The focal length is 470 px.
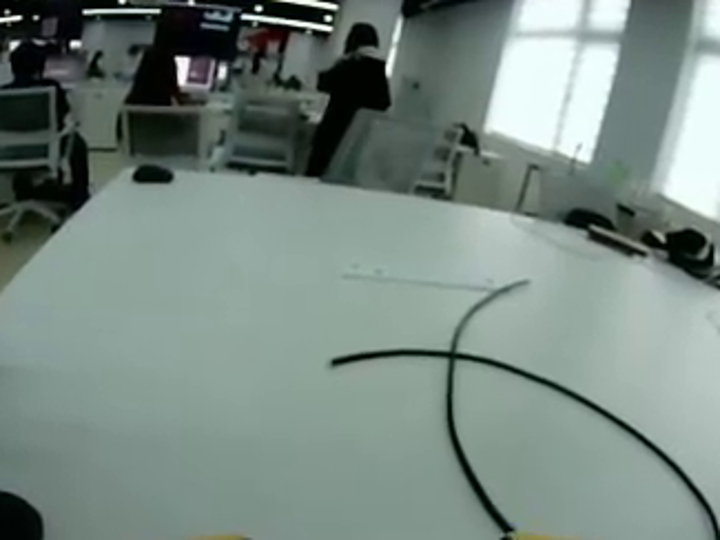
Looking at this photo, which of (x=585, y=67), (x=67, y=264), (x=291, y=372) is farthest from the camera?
(x=585, y=67)

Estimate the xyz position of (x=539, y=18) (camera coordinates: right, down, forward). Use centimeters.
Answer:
(161.7, -238.8, 367.6)

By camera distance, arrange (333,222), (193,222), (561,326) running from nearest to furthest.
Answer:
1. (561,326)
2. (193,222)
3. (333,222)

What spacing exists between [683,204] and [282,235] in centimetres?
262.1

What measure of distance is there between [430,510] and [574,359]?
0.353 metres

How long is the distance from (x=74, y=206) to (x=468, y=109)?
12.593 ft

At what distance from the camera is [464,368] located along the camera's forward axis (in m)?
0.485

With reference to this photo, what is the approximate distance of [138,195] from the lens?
865 millimetres

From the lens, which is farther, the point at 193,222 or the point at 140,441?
the point at 193,222

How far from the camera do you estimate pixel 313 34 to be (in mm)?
5836

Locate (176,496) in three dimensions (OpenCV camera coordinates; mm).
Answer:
(-123, 145, 263)

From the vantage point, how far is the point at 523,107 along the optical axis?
388.2cm

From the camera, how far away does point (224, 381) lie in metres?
0.390

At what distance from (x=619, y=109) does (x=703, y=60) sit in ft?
2.547

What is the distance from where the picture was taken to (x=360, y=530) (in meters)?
0.270

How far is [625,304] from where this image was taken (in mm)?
822

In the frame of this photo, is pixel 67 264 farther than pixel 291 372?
Yes

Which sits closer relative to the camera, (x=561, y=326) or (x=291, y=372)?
(x=291, y=372)

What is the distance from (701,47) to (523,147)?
1.863 meters

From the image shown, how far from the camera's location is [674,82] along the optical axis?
2359mm

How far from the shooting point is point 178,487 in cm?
27.1

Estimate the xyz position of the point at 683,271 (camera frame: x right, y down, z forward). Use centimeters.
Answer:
(111.0, -3.1, 133.7)

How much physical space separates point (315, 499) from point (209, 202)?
726 millimetres
